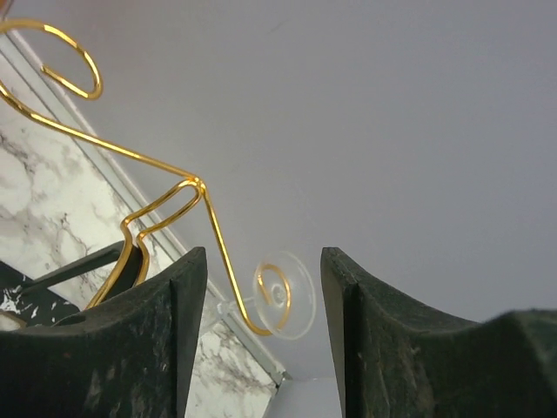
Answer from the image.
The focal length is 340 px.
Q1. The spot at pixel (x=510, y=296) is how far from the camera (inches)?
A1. 16.0in from the camera.

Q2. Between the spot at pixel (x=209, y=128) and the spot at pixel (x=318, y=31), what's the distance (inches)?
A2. Approximately 7.1in.

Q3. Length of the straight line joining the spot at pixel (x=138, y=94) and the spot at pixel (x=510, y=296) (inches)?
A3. 20.9in

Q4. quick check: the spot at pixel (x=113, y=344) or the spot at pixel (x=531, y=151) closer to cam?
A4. That would be the spot at pixel (x=113, y=344).

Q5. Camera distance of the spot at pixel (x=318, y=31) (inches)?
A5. Its depth is about 13.1in.

